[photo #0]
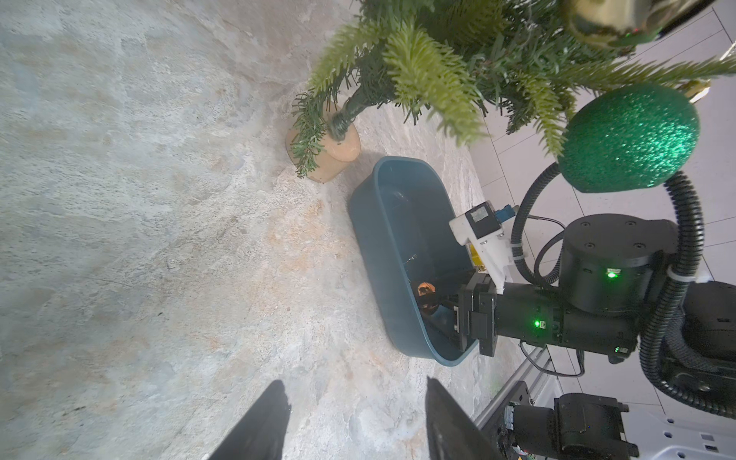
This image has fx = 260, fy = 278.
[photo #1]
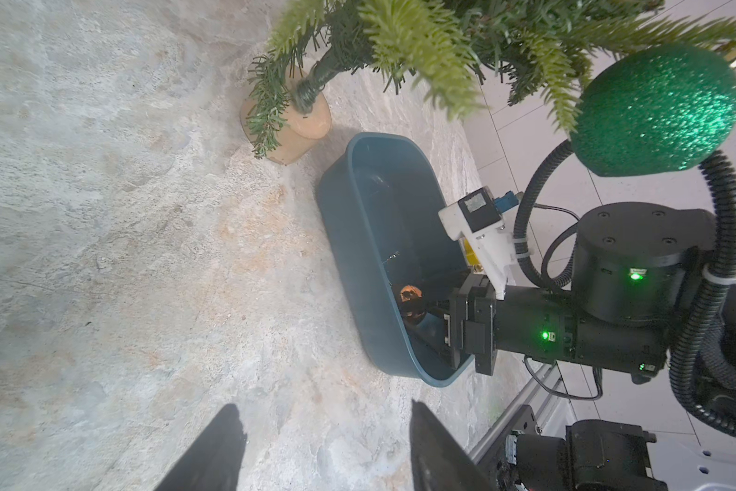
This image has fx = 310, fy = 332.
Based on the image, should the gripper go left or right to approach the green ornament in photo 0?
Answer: right
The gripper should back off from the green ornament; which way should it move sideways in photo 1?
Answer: left
